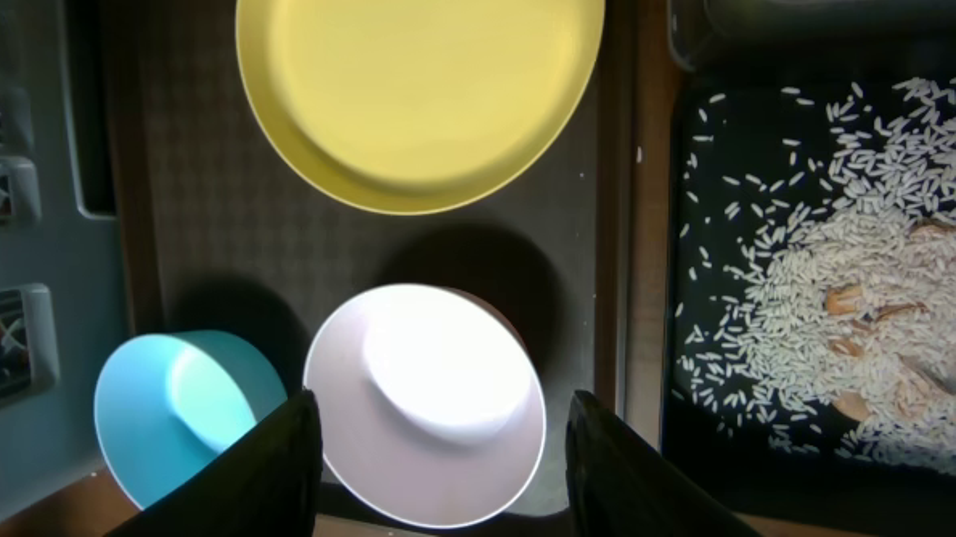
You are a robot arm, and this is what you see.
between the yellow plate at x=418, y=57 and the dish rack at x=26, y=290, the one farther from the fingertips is the dish rack.
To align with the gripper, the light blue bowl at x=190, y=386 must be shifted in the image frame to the right.
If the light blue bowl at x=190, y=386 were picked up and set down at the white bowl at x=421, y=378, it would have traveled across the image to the right.
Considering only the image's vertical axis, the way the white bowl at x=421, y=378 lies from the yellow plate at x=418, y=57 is down.
